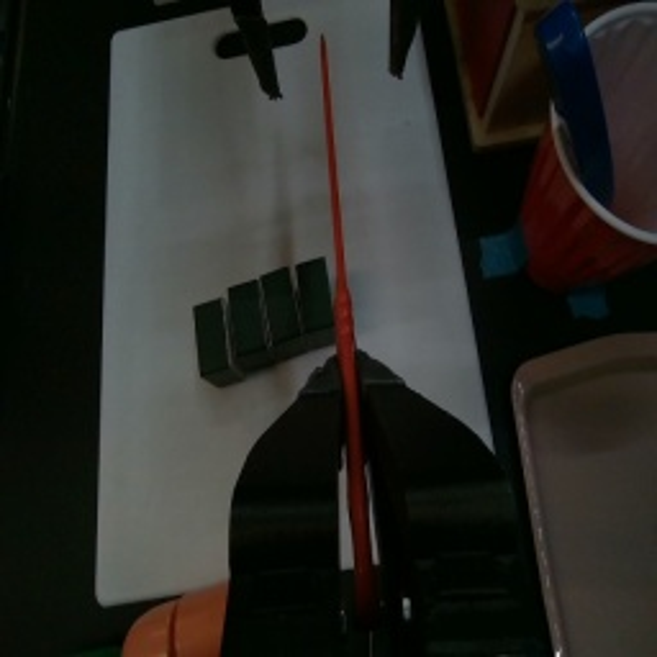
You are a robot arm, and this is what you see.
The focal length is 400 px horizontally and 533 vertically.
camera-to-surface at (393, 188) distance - 31.7 centimetres
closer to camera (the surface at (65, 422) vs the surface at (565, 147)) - the surface at (565, 147)
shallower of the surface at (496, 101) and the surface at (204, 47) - the surface at (496, 101)
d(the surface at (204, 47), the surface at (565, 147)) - 31.2 centimetres
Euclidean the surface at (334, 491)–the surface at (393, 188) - 27.0 centimetres
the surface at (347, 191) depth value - 32.0 centimetres
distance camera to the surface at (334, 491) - 7.3 centimetres
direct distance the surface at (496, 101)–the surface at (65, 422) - 36.6 centimetres
